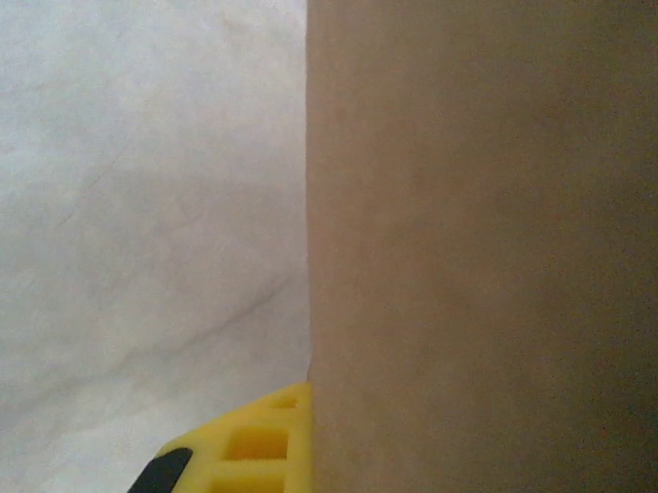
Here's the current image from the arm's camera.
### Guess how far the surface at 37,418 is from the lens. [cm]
Roughly 11 centimeters from the viewpoint.

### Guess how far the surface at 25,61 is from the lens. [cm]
Roughly 11 centimeters from the viewpoint.

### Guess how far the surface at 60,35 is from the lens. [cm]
Roughly 11 centimeters from the viewpoint.

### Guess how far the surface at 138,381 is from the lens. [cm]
Roughly 13 centimeters from the viewpoint.

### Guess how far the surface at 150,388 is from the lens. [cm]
Roughly 13 centimeters from the viewpoint.

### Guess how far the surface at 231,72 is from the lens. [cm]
Roughly 14 centimeters from the viewpoint.

